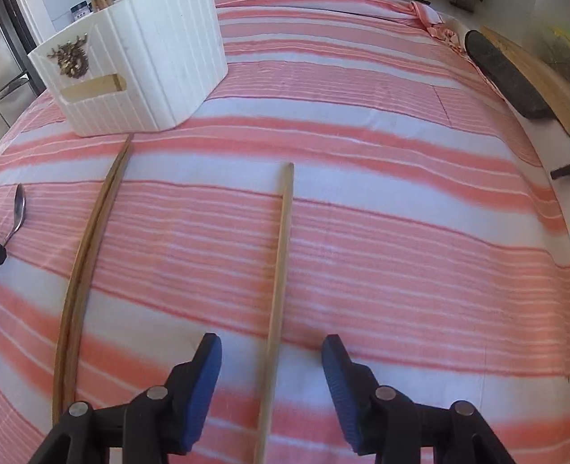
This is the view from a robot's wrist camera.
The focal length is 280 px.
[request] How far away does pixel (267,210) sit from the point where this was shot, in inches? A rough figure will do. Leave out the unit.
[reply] 6
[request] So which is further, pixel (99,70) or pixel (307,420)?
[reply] pixel (99,70)
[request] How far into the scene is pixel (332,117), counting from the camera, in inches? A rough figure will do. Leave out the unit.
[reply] 8
